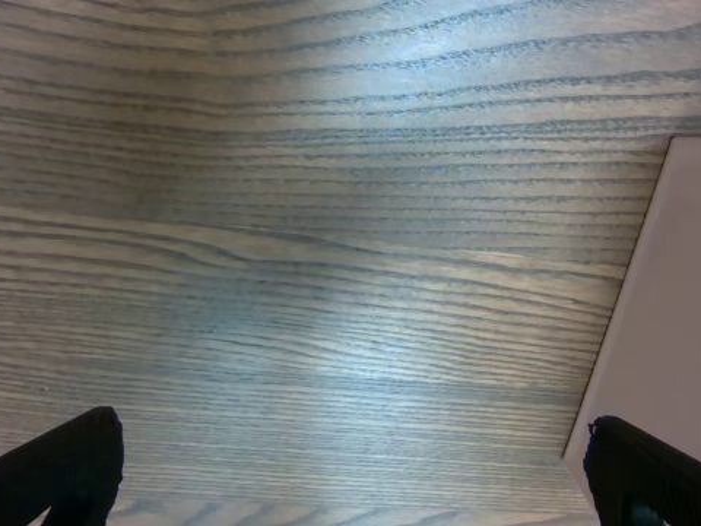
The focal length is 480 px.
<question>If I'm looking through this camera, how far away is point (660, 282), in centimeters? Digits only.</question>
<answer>20.1</answer>
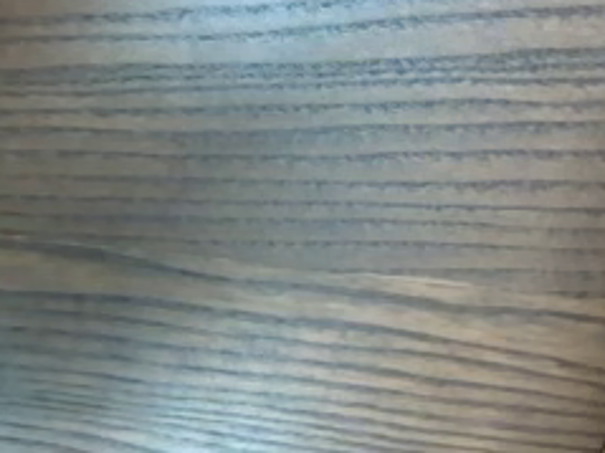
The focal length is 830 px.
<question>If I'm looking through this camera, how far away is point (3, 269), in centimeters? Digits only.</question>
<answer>19.8</answer>
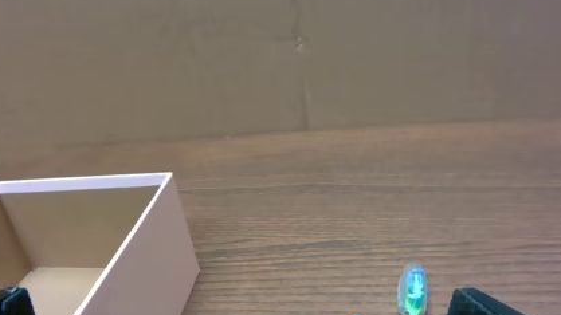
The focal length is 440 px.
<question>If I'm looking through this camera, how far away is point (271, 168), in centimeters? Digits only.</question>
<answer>55.3</answer>
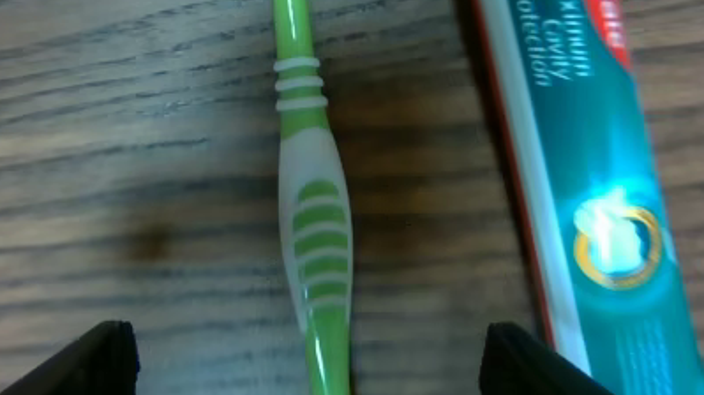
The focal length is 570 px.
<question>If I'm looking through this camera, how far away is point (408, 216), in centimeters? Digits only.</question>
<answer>11.6</answer>
